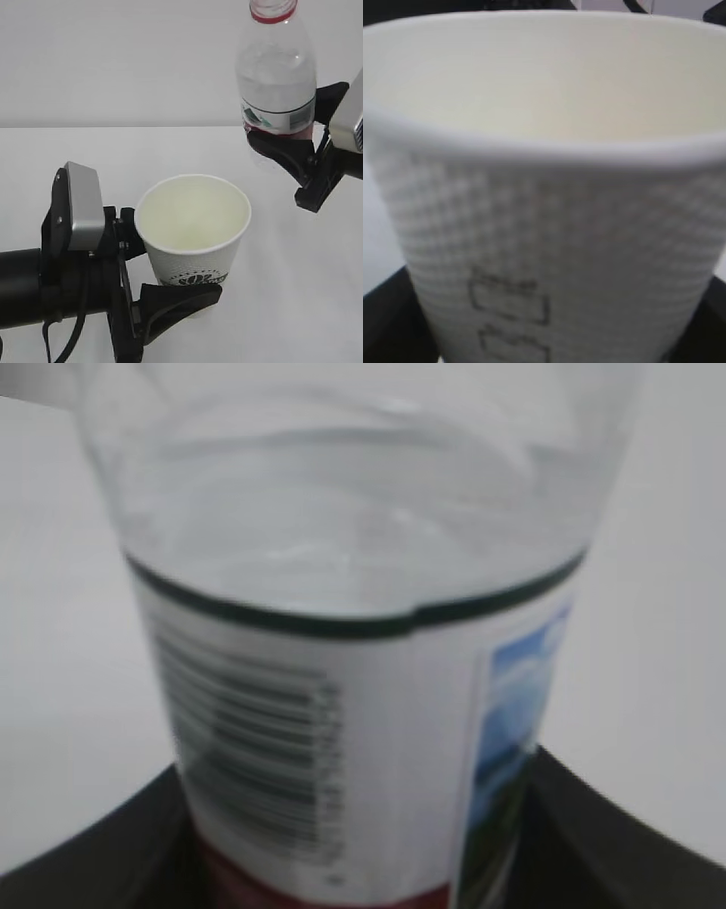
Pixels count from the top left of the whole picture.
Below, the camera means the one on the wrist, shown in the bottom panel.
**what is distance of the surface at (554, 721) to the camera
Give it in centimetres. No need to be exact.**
About 41 centimetres.

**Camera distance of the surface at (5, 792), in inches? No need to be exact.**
Roughly 12 inches from the viewpoint.

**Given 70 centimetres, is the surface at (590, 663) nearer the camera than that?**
yes

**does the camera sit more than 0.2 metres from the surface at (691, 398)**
yes

